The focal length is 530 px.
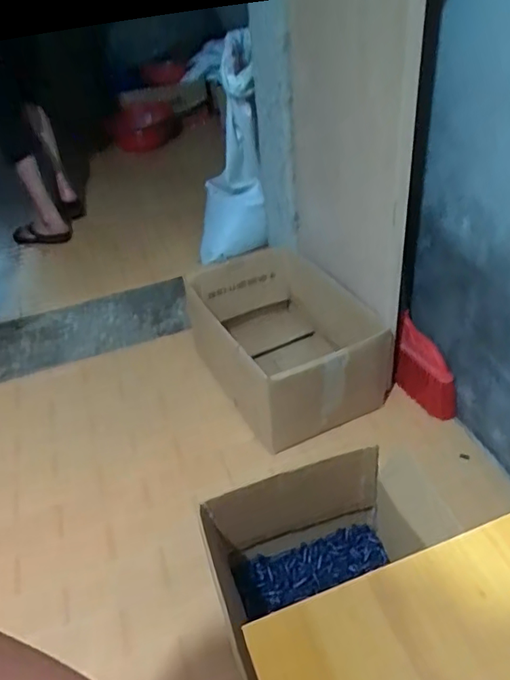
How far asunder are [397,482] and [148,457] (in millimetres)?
596

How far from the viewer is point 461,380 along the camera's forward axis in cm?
104.6

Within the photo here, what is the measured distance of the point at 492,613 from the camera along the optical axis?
1.167 ft

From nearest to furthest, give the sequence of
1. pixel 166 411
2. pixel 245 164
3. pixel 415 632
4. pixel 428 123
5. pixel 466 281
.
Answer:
pixel 415 632 → pixel 428 123 → pixel 466 281 → pixel 166 411 → pixel 245 164

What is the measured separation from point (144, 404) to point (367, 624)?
39.80 inches

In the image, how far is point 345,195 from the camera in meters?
1.343

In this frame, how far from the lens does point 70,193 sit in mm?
1787

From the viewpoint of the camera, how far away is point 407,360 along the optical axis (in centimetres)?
110.7

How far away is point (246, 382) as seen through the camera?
1.053 meters

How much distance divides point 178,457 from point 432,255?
0.711 m

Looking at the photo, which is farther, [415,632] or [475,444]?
[475,444]

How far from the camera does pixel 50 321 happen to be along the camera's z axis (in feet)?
4.833

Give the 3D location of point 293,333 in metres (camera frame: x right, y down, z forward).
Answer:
(0.100, -0.016, 1.363)

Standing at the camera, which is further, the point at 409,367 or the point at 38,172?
the point at 38,172

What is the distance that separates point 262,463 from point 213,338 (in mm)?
309

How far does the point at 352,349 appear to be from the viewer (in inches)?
39.87

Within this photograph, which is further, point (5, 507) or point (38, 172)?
point (38, 172)

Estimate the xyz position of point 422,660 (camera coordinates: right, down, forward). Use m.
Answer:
(0.106, 0.203, 0.337)

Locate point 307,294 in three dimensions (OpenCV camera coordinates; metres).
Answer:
(0.131, -0.113, 1.332)

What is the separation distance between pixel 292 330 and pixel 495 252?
60.1 cm

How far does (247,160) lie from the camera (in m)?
1.396

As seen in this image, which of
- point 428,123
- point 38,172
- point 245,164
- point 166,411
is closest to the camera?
point 428,123

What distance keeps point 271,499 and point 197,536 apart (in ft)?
0.828
